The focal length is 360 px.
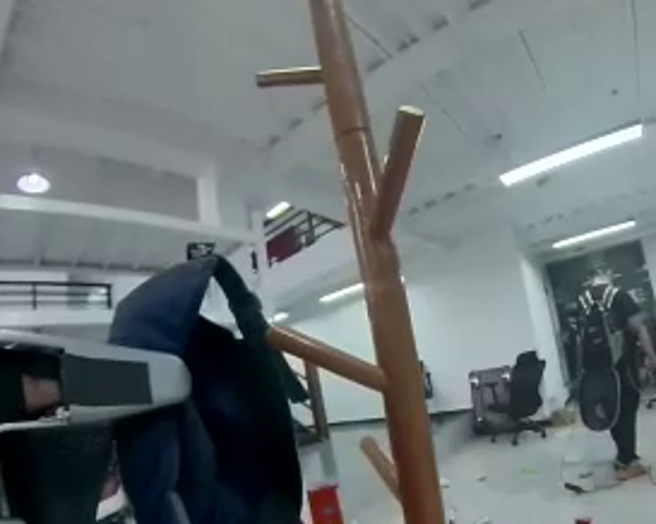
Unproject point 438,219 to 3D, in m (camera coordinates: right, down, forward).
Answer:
(1.358, -0.555, 4.484)

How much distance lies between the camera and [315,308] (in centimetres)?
565.6

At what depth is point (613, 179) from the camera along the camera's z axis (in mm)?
3671

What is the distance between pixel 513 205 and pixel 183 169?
369.9 cm

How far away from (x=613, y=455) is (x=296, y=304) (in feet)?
15.531

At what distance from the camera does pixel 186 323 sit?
0.189 metres

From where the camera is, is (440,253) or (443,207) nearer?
(443,207)

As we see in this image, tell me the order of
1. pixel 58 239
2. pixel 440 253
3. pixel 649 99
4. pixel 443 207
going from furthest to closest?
1. pixel 440 253
2. pixel 443 207
3. pixel 649 99
4. pixel 58 239

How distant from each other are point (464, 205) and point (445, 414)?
9.294 ft

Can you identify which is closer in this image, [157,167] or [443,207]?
[157,167]

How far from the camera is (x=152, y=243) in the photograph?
1675 millimetres

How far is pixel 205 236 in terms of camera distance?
173.0 cm

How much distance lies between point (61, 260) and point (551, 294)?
545.6cm

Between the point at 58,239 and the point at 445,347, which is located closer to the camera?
the point at 58,239

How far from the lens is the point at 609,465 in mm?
1994

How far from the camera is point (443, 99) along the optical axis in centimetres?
257.5

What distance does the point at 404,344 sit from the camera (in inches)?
9.48

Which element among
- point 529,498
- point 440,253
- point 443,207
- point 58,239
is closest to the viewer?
point 58,239

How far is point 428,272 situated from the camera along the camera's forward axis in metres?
4.983

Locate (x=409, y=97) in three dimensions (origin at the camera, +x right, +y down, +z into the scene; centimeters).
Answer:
(54.7, -117.3, 253.3)

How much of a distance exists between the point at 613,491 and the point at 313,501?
1.942 m

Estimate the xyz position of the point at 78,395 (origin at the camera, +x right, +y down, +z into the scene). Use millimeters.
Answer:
(-92, 43, 112)

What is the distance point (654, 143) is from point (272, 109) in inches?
143.30
